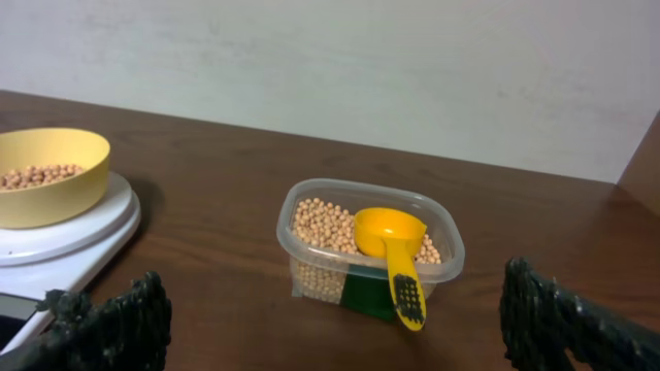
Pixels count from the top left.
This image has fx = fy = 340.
fingertip-to-bowl seen at column 37, row 206 lateral offset: 8.9 in to the left
the yellow plastic scoop seen at column 384, row 241 L-R distance from jaws: 1.8 in to the right
the scale seen at column 54, row 256 L/R of the gripper: left
